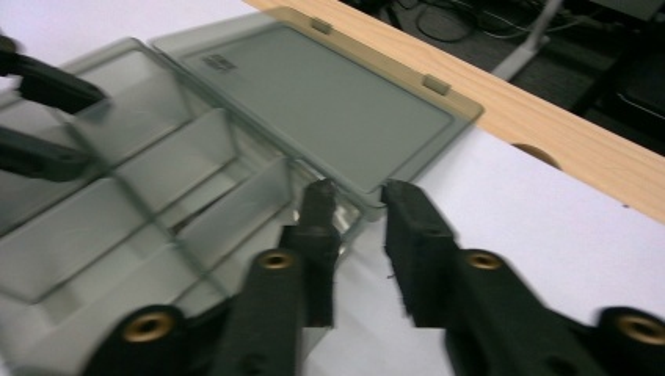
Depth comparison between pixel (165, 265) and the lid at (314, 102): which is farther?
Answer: The lid at (314, 102).
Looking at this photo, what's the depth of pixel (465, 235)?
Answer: About 19.3 centimeters.
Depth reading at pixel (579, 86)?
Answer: About 129.9 centimeters.
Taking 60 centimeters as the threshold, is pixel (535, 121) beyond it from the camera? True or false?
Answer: False.
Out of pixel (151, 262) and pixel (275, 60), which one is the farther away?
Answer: Pixel (275, 60).
